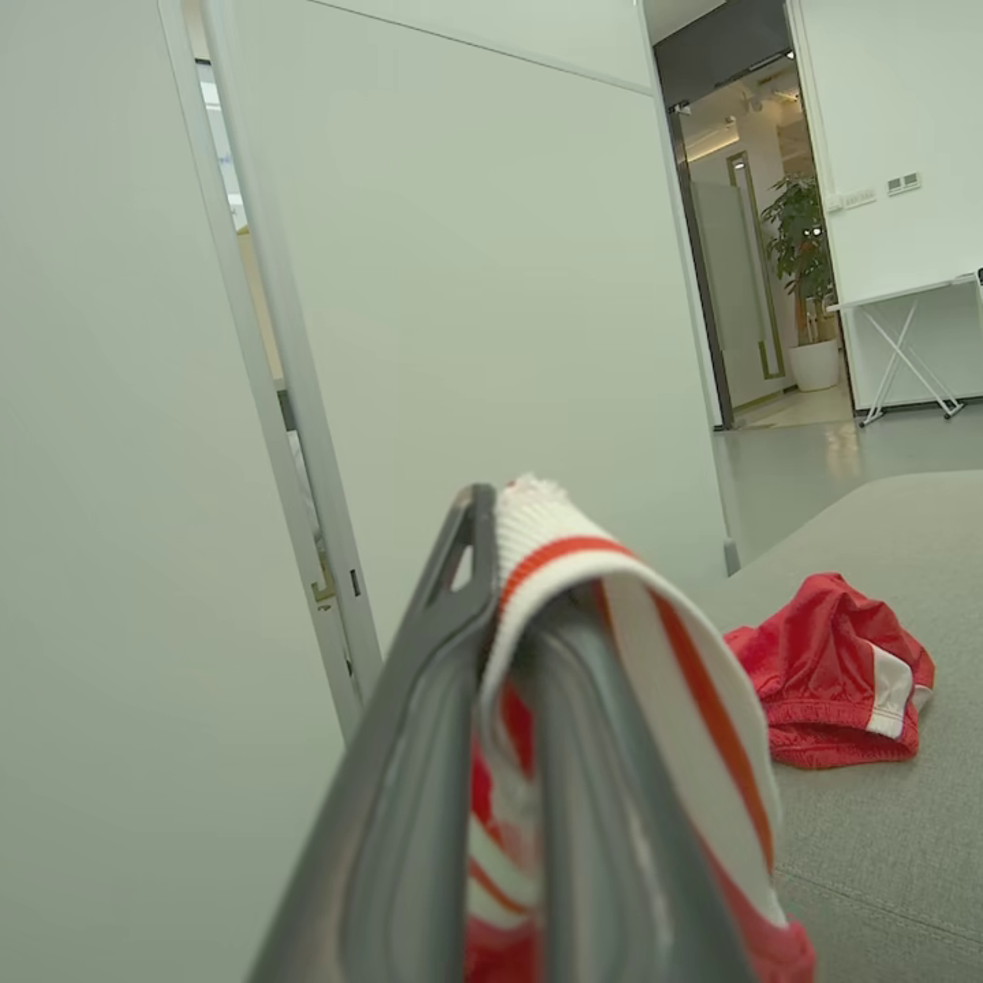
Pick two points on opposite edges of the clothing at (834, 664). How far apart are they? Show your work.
Real size ~ 13.7 cm
Opposite edges: (803, 585), (873, 761)
Size in the image = sqrt((873 - 803)**2 + (761 - 585)**2) = 189 px
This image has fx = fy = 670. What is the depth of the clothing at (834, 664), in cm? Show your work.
Depth = focal length * real size / size in the image = 670 * 13.7 / 189 = 48.6 cm
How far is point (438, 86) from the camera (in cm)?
97.9
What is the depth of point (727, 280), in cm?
445.5
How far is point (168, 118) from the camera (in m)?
0.71
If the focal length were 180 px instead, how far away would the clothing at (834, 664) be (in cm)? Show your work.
Depth = focal length * real size / size in the image = 180 * 13.7 / 189 = 13.0 cm
